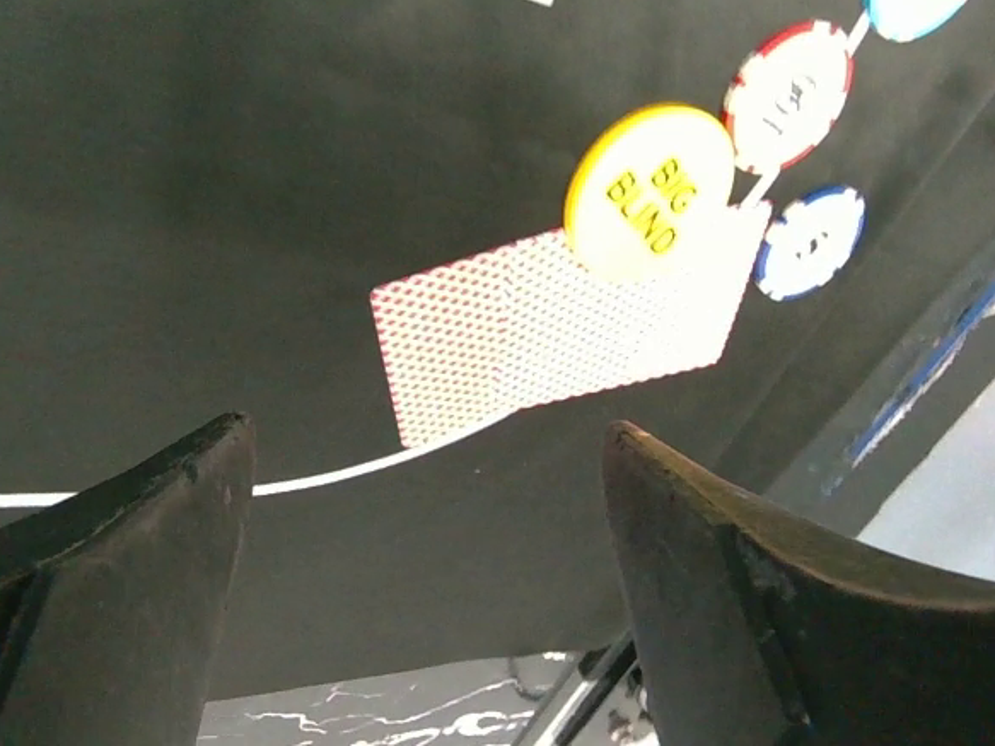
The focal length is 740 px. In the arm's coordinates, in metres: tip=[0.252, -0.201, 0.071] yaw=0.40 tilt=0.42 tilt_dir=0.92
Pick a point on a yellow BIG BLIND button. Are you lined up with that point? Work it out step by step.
Yellow BIG BLIND button: pixel (657, 166)
Spot straight below the gripper: (350, 289)
Offset right in the picture: about 0.084 m
Offset up in the picture: about 0.022 m
Picture right, in the arm's axes = (cos(yaw), sin(yaw)) = (cos(0.40), sin(0.40)) = (0.921, 0.389)
Picture up, in the arm's axes = (-sin(yaw), cos(yaw)) = (-0.389, 0.921)
Move = offset right * picture right + offset up * picture up = 0.084 * (0.921, 0.389) + 0.022 * (-0.389, 0.921) = (0.069, 0.053) m
Target = tip + move = (0.252, -0.201) + (0.069, 0.053) = (0.321, -0.148) m
Length of the move = sqrt(0.069^2 + 0.053^2) = 0.087 m
Lined up (within 0.02 m)? 0.087 >= 0.02, so no
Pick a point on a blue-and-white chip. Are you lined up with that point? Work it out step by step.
Blue-and-white chip: pixel (813, 234)
Spot straight below the gripper: (350, 289)
Offset right in the picture: about 0.153 m
Offset up in the picture: about -0.014 m (measured in the arm's xy plane; from this camera angle, the point appears above the landing spot)
Picture right, in the arm's axes = (cos(yaw), sin(yaw)) = (cos(0.40), sin(0.40)) = (0.921, 0.389)
Picture up, in the arm's axes = (-sin(yaw), cos(yaw)) = (-0.389, 0.921)
Move = offset right * picture right + offset up * picture up = 0.153 * (0.921, 0.389) + (-0.014) * (-0.389, 0.921) = (0.146, 0.047) m
Target = tip + move = (0.252, -0.201) + (0.146, 0.047) = (0.398, -0.154) m
Length of the move = sqrt(0.146^2 + 0.047^2) = 0.153 m
Lined up (within 0.02 m)? 0.153 >= 0.02, so no
